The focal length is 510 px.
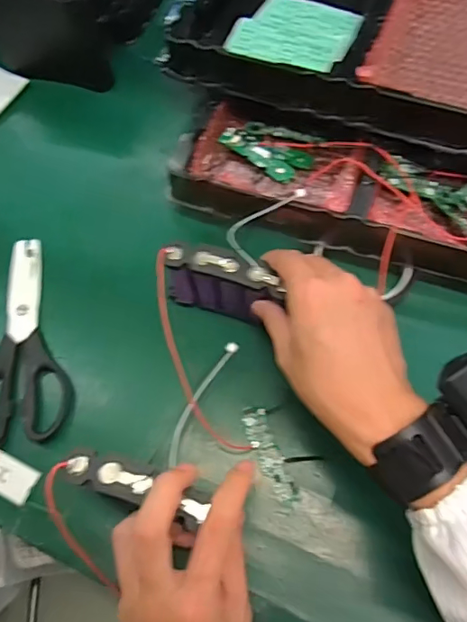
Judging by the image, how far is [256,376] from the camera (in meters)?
0.44

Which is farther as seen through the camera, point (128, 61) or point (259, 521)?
point (128, 61)

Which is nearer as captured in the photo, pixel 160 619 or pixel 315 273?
pixel 160 619

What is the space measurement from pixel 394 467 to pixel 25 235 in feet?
1.32

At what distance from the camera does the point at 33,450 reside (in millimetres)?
411

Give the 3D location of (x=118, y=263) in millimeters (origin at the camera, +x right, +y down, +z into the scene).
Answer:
(-112, -47, 497)

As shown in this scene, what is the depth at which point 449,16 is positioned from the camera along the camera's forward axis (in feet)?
1.66

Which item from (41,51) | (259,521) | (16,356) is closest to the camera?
(259,521)

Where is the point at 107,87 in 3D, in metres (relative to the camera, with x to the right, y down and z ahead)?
(-0.143, -0.254, 0.579)

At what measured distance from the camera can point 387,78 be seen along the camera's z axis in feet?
1.52

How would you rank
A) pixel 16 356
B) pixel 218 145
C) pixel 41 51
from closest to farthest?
pixel 16 356
pixel 218 145
pixel 41 51

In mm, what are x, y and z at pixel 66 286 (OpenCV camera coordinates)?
(-157, -23, 481)

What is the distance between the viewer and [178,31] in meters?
0.51

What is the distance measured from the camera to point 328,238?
1.500 feet

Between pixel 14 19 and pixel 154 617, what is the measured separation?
1.886 ft

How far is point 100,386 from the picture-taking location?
0.44m

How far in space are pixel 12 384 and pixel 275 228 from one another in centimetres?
26.8

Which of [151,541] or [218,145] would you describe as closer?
[151,541]

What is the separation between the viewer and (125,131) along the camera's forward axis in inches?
22.12

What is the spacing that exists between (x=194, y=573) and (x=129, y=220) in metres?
0.34

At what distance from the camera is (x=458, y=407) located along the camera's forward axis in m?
0.28

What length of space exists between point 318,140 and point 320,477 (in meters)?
0.32

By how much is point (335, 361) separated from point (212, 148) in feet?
0.92
